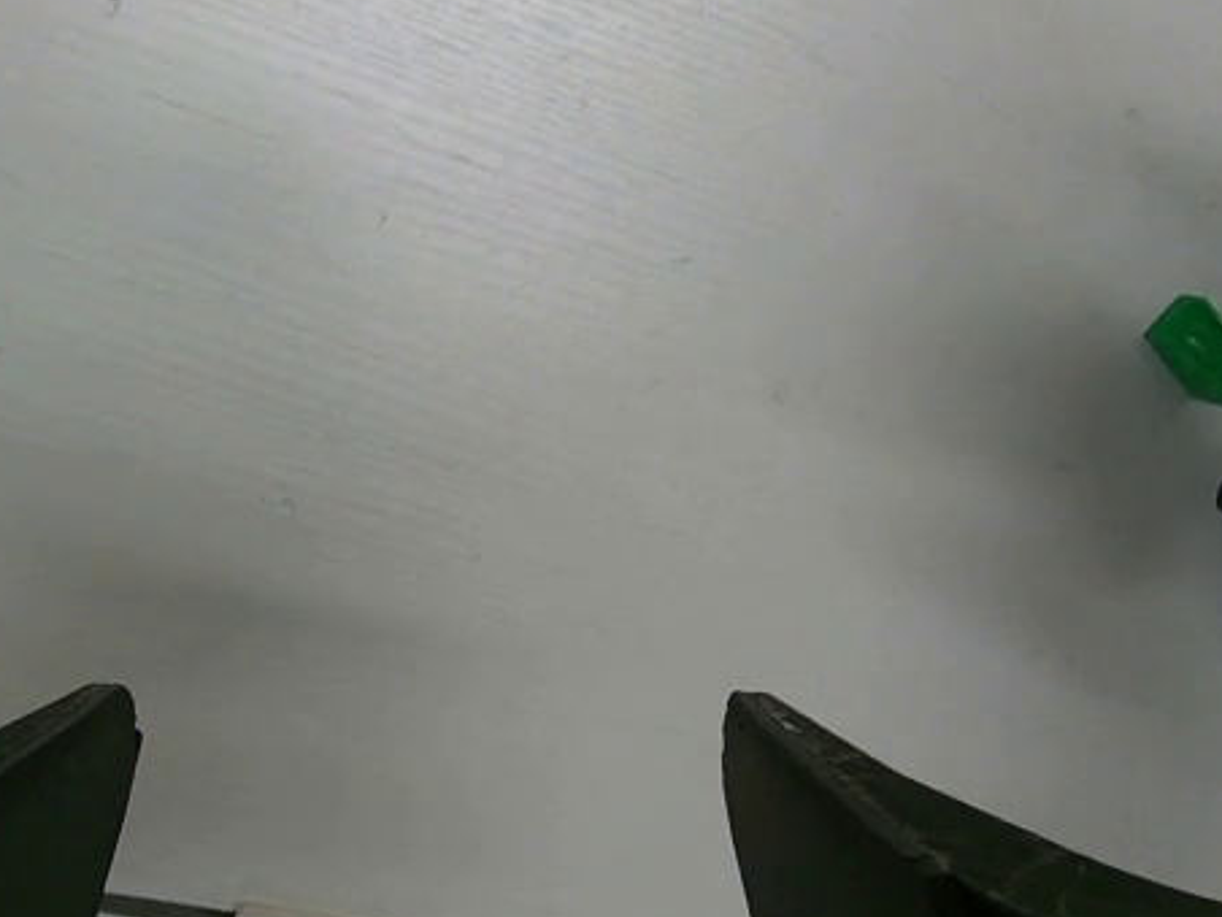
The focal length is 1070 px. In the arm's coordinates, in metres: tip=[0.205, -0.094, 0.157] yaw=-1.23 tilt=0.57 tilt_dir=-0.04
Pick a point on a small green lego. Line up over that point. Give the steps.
Small green lego: pixel (1204, 353)
Spot straight below the gripper: (319, 466)
Error right in the picture ≈ 0.262 m
Error up in the picture ≈ 0.025 m
Picture right, in the arm's axes = (cos(yaw), sin(yaw)) = (cos(-1.23), sin(-1.23)) = (0.334, -0.942)
Picture up, in the arm's axes = (-sin(yaw), cos(yaw)) = (0.942, 0.334)
Move = error right * picture right + error up * picture up = 0.262 * (0.334, -0.942) + 0.025 * (0.942, 0.334) = (0.111, -0.238) m
Target = tip + move = (0.205, -0.094) + (0.111, -0.238) = (0.316, -0.332) m
Length of the move = sqrt(0.111^2 + (-0.238)^2) = 0.263 m
Lined up before the move (within 0.02 m)? 0.263 >= 0.02, so no
